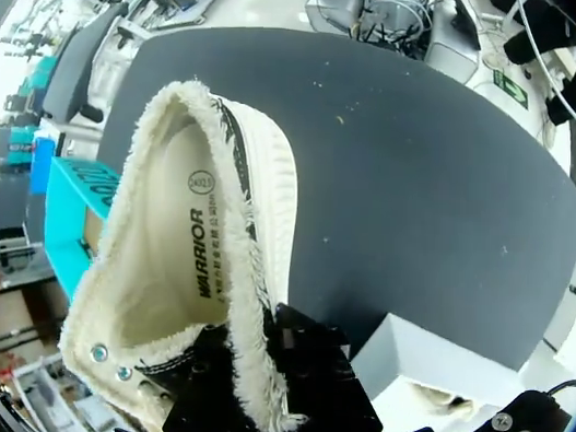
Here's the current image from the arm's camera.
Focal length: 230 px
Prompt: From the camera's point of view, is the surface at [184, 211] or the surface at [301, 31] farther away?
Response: surface at [301, 31]

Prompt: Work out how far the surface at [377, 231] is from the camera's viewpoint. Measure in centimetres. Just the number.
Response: 29.5

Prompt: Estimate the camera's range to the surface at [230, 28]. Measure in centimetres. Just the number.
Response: 34.6

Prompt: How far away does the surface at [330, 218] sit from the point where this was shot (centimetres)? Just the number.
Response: 31.3

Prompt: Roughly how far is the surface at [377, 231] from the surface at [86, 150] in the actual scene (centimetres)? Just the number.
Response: 145.1

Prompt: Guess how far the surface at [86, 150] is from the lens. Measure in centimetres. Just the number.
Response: 90.5

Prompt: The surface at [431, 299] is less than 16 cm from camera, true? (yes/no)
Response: No.

